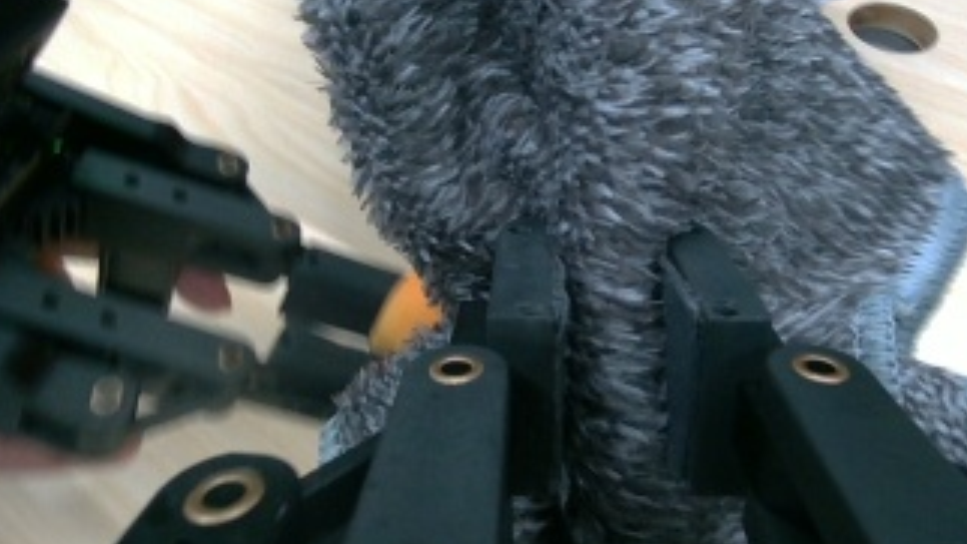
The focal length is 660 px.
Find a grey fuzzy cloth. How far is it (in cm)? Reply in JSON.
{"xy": [599, 79], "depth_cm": 8.8}
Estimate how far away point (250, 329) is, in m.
0.265
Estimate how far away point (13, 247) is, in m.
0.136
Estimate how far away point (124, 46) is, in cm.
38.8
